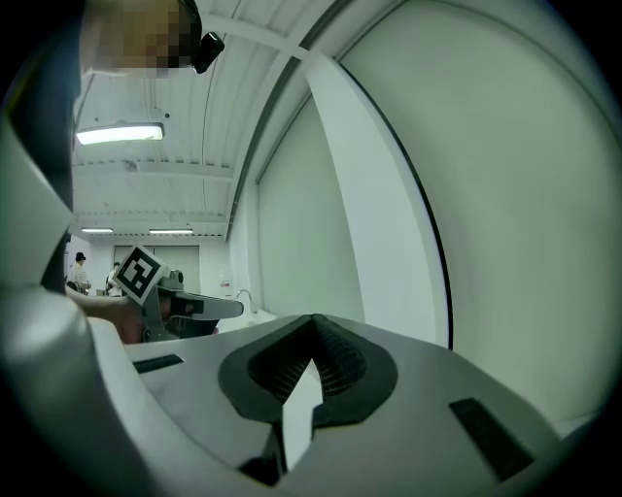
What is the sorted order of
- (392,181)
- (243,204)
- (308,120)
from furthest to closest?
(243,204) → (308,120) → (392,181)

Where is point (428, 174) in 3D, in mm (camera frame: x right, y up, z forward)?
(410, 247, 402)

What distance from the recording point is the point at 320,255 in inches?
35.89

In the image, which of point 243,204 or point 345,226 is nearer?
point 345,226

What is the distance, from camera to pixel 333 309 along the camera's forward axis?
31.47 inches

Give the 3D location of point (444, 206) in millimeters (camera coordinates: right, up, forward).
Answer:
(434, 125, 369)

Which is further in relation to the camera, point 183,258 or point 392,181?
point 183,258

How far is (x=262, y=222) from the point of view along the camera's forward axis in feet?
6.255

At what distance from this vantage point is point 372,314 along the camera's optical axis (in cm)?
40.7

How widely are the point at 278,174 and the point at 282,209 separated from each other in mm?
468

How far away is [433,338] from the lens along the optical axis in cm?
25.6

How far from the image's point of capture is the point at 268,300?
1.697m

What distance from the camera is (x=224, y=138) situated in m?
1.579

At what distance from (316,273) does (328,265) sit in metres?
0.128

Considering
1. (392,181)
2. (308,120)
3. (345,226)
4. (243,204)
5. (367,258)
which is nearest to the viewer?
(392,181)

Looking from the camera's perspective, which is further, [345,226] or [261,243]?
[261,243]

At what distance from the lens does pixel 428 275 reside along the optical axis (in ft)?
0.943

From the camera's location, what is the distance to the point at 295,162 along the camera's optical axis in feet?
3.943

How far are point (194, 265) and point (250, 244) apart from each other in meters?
4.636

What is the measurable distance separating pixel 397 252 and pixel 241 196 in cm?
278.6

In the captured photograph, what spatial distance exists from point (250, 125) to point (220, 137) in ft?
1.901

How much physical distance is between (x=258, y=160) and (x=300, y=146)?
0.945 metres

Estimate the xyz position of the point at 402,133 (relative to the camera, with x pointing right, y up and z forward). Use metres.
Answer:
(0.375, 0.454, 0.452)
